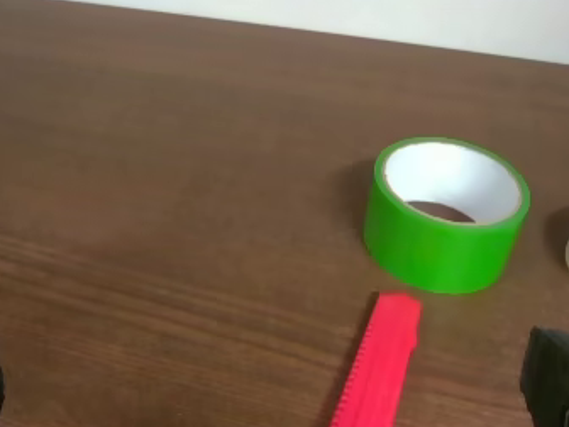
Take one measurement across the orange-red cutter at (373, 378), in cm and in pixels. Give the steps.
True span ≈ 2.6 cm
Endpoints: (349, 372), (402, 387)
Apparent span = √((402 - 349)² + (387 - 372)²) = 55 px
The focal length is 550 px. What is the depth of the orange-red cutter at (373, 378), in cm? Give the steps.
Distance from the camera = focal length · true span / apparent span = 550 · 2.6 / 55 = 26.0 cm
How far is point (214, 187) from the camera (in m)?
0.391
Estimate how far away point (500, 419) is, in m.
0.257
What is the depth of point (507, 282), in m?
0.327
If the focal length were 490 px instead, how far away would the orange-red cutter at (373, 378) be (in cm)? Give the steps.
Distance from the camera = focal length · true span / apparent span = 490 · 2.6 / 55 = 23.2 cm
